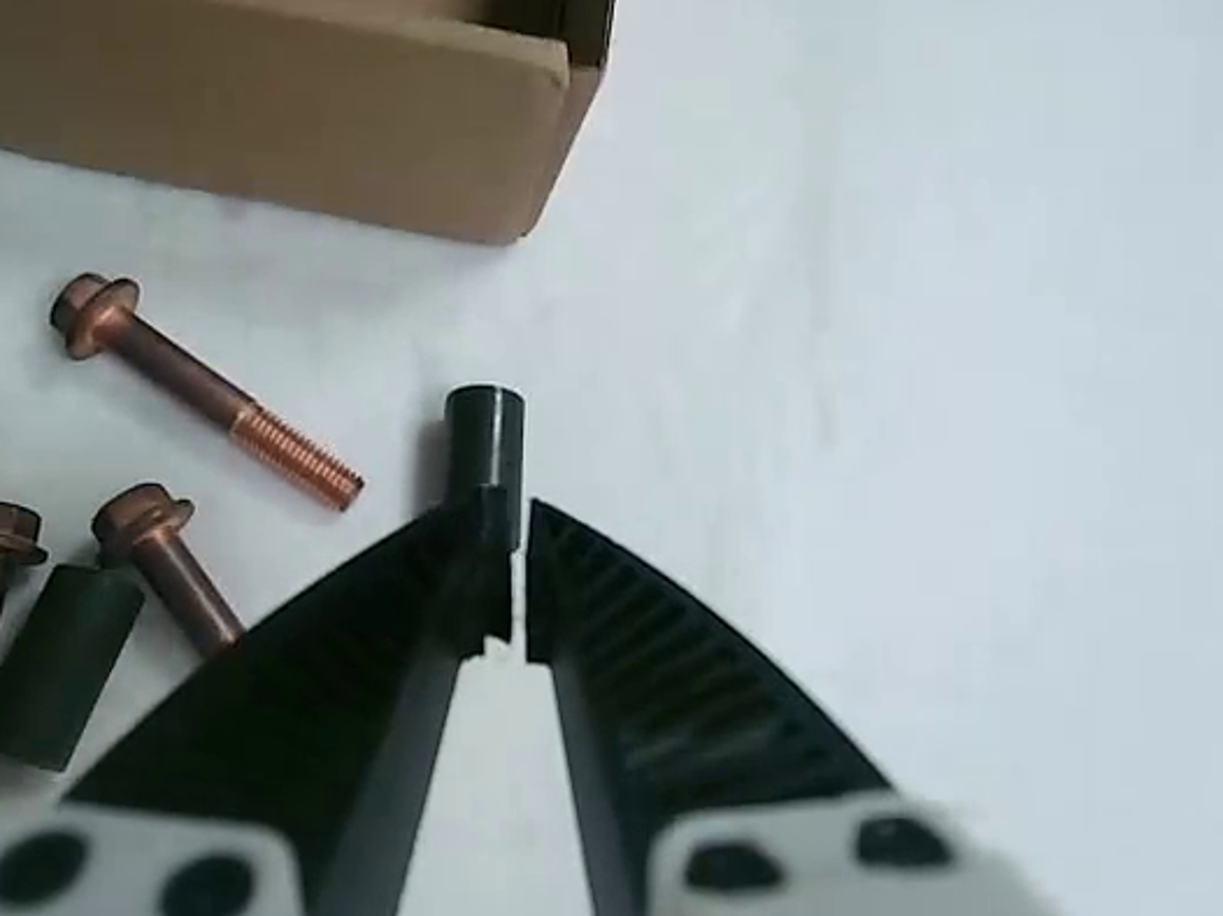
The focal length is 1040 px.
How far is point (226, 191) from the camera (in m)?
0.249
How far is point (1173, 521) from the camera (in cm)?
27.2
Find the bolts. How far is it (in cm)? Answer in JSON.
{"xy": [210, 391], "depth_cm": 22.2}
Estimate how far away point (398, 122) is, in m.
0.223
